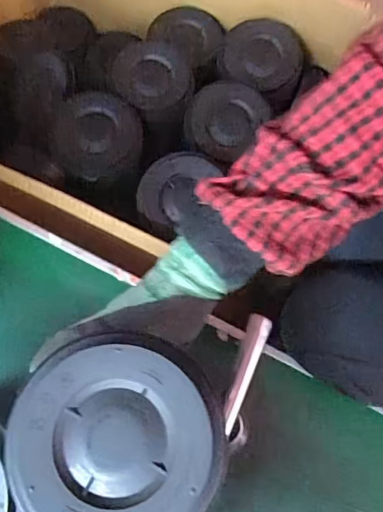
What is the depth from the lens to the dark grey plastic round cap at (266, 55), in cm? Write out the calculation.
Edge pixels: (218, 56), (304, 55)
Physical size parallel to the image plane ≈ 12.6 cm
Size in pixels = √((304 − 218)² + (56 − 55)²) = 86 px
Focal length ≈ 470 px
Depth = focal length × physical size / size in pixels = 470 × 12.6 / 86 = 68.9 cm
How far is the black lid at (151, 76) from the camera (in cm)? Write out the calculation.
Edge pixels: (109, 76), (193, 76)
Physical size parallel to the image plane ≈ 11.9 cm
Size in pixels = 193 − 109 = 84 px
Depth = focal length × physical size / size in pixels = 470 × 11.9 / 84 = 66.6 cm
